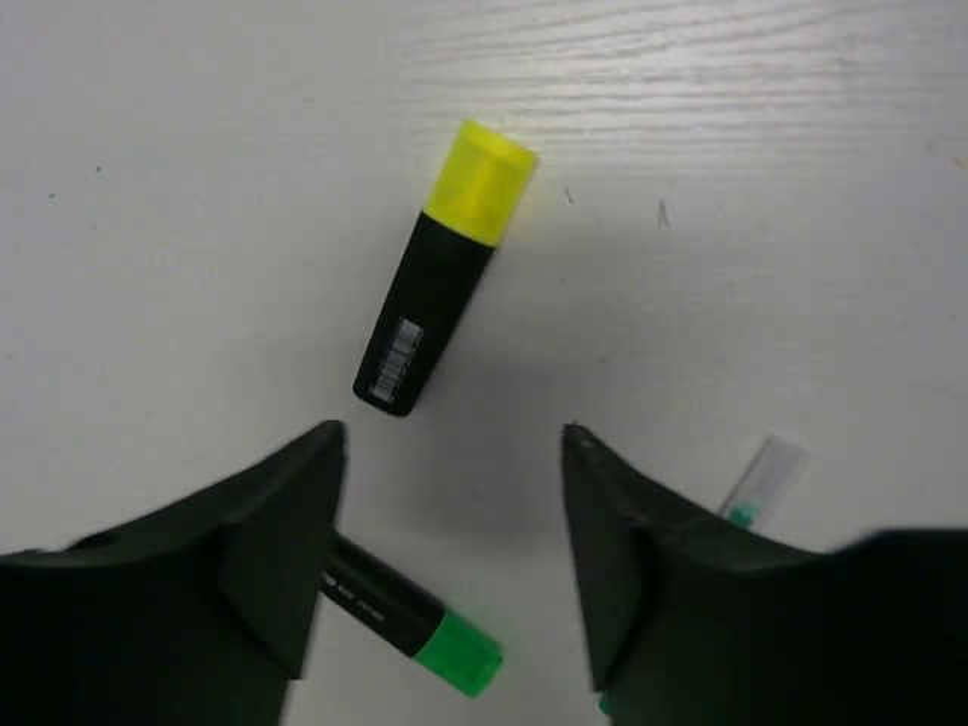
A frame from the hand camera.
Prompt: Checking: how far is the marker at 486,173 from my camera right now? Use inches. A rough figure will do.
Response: 7 inches

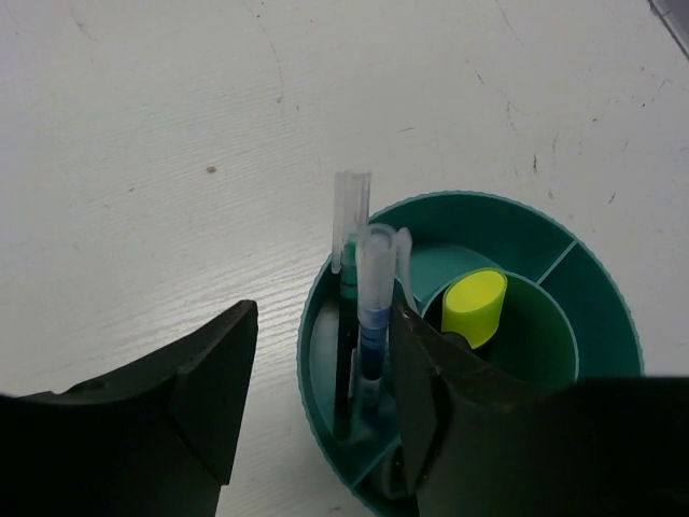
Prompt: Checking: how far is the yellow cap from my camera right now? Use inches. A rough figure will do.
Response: 6 inches

